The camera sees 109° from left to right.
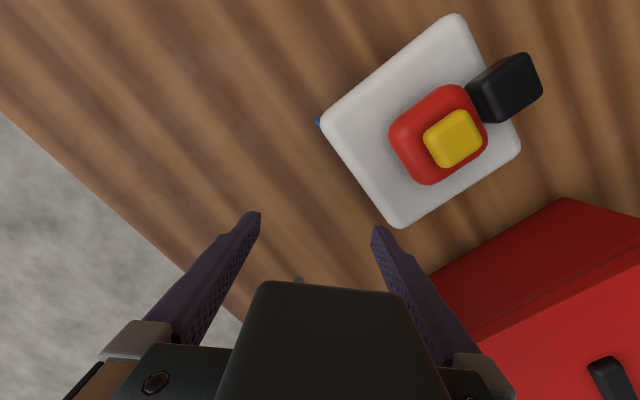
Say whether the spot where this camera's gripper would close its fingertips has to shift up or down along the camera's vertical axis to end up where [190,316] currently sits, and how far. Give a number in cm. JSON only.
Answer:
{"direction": "down", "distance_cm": 1.7}

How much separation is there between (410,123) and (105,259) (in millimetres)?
1675

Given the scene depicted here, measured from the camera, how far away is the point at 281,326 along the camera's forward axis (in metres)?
0.04

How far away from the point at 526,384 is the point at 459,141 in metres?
0.25

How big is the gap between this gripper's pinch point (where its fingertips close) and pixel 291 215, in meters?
0.11

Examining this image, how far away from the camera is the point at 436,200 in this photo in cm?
20.2

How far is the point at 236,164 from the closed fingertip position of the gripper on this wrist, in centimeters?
13.4

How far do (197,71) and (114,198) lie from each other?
0.17m

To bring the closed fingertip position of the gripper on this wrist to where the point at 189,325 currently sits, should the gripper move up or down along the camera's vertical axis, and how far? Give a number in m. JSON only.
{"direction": "down", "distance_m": 0.019}

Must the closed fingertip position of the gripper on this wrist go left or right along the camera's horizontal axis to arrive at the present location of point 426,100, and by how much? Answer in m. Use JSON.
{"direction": "right", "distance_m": 0.075}

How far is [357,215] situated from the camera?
27.0cm

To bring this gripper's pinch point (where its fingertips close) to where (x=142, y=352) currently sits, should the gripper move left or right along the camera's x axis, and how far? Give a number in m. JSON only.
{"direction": "left", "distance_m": 0.043}

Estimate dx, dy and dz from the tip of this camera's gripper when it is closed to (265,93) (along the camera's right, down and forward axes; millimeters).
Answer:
(-52, -127, 60)

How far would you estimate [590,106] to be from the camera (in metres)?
0.24

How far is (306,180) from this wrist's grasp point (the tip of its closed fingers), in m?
0.10

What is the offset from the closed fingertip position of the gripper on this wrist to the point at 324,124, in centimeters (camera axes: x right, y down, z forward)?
(0.6, -8.2, 1.7)

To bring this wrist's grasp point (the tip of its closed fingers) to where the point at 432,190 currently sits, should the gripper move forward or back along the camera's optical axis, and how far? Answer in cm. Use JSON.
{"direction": "forward", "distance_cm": 3.2}

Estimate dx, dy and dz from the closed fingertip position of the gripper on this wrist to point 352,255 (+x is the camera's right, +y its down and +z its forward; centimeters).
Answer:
(4.3, 4.8, 12.0)

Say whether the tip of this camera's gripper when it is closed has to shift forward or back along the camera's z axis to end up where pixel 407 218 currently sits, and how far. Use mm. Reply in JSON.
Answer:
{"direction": "forward", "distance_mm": 40}

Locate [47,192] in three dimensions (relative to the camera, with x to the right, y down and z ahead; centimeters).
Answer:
(-132.7, -3.7, 111.6)
